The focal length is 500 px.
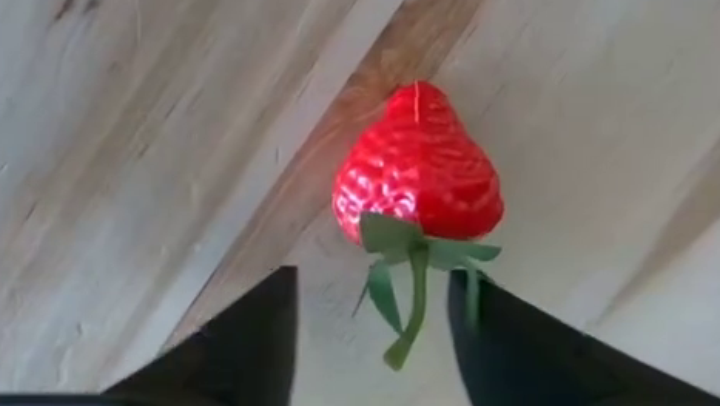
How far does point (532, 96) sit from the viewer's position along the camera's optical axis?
0.12 metres

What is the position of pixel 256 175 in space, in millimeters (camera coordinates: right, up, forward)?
(-22, 6, 103)

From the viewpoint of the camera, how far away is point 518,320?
0.260 ft

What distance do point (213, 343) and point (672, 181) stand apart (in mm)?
129

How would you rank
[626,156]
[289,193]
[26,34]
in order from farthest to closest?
[626,156] > [289,193] > [26,34]

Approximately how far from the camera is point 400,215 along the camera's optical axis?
0.284ft

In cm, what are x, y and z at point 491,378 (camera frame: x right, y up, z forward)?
(2.2, -2.9, 8.4)

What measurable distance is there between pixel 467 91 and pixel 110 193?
0.08m

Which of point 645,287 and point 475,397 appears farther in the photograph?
point 645,287

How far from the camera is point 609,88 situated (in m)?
0.12

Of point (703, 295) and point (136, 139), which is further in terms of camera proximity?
point (703, 295)

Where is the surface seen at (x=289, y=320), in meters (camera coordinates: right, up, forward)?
(-0.013, -0.021, 0.087)

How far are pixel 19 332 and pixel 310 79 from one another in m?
0.08

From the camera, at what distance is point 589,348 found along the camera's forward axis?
0.07 metres

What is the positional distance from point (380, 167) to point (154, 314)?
0.06m

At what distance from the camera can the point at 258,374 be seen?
68 mm

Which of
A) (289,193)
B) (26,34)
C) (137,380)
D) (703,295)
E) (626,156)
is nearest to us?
(137,380)

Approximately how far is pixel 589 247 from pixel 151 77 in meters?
0.12

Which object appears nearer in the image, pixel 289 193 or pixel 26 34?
pixel 26 34

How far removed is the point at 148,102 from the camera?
0.09 m

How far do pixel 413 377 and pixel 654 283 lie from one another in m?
0.08

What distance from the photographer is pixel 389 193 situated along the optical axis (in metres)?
0.09

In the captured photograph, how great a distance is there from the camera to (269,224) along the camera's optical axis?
107 mm
